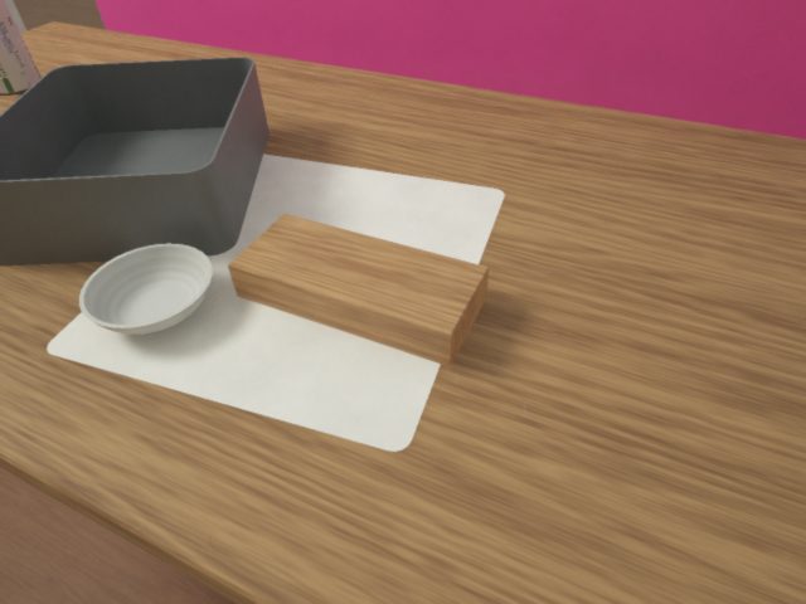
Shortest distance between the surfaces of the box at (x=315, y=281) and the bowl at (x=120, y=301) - 0.5 in
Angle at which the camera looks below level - 43 deg
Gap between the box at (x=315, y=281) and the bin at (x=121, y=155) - 1.7 in
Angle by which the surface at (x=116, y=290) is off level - 45 deg
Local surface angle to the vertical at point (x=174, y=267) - 43 deg
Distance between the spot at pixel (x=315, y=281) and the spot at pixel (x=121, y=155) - 13.7 in
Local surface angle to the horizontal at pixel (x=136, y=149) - 0 deg
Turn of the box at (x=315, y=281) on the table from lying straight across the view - 25 deg
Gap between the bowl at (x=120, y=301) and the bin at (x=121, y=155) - 0.6 in
